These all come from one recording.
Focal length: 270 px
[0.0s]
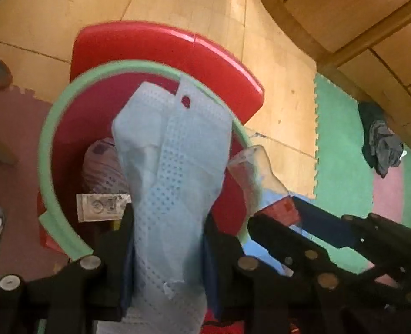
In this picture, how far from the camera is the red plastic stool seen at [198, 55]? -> Approximately 335 mm
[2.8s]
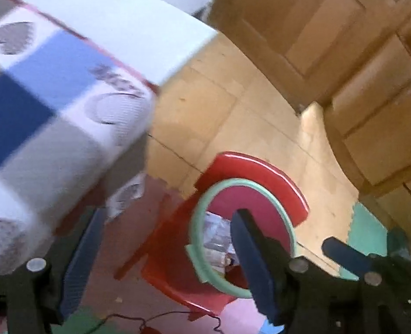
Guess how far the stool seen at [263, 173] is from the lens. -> Approximately 610 mm
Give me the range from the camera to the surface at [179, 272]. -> Approximately 652 mm
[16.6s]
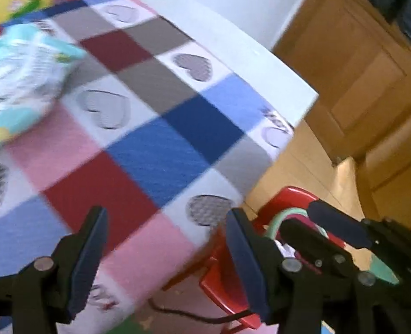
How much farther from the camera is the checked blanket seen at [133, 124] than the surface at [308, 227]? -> Approximately 103 mm
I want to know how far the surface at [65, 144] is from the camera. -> Approximately 224 mm
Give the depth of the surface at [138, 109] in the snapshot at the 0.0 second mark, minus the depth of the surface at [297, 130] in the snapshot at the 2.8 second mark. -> -1362 mm
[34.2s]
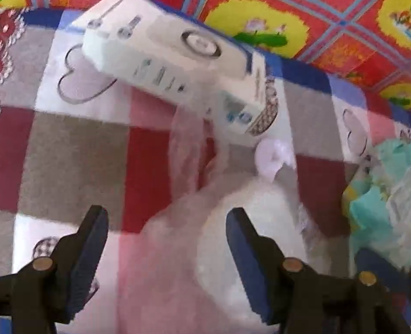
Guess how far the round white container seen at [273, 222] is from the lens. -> Approximately 191 mm
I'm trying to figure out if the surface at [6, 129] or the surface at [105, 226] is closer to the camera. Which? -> The surface at [105, 226]
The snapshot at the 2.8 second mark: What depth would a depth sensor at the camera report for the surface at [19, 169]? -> Approximately 157 mm
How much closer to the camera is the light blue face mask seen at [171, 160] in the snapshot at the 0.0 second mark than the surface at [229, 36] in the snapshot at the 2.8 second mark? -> 1476 mm
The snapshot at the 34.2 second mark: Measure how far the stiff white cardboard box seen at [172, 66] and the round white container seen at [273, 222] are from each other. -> Approximately 131 mm
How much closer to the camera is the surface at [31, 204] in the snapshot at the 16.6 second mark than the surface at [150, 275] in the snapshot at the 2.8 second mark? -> 435 mm
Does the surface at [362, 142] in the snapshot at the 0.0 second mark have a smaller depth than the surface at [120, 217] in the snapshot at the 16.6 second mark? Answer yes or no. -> No
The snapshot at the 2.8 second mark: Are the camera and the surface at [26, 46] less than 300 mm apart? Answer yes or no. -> Yes
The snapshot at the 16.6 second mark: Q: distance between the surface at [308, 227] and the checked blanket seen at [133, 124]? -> Approximately 192 mm
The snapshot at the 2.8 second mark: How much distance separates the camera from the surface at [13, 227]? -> Approximately 141 mm
